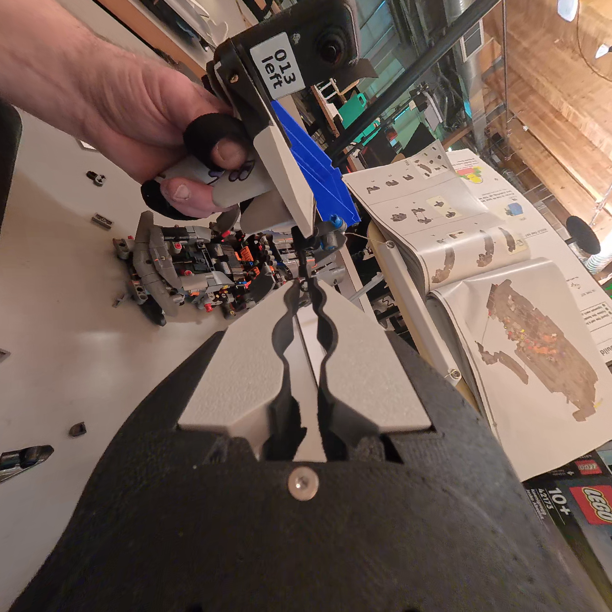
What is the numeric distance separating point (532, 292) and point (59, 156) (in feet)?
1.861

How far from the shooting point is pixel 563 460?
302mm

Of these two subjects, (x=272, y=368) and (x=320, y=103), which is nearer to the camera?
(x=272, y=368)

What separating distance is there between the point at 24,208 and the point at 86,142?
0.080m

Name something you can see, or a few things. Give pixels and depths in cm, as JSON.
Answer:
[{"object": "sub-assembly", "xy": [317, 244], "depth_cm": 15.1}, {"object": "open instruction booklet", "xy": [463, 248], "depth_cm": 35.9}, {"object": "box", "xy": [589, 503], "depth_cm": 31.6}]

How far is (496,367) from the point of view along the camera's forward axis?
0.308 metres

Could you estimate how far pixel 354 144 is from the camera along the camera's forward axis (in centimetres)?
234.6

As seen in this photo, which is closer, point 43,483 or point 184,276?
point 43,483

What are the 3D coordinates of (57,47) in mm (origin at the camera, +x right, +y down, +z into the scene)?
(-154, -161, 160)

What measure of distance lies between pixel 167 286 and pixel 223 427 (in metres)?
0.218

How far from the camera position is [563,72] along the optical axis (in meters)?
3.648

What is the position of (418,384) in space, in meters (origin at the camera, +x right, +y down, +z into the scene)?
(0.033, 0.023, 0.074)

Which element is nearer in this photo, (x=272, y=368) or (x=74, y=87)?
(x=272, y=368)

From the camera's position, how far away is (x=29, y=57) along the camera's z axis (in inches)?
6.29

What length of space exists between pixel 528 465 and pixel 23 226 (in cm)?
54.9

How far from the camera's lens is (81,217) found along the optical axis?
0.240 m

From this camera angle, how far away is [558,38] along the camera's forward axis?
3646mm

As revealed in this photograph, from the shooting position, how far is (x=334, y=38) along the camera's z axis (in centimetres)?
18.3
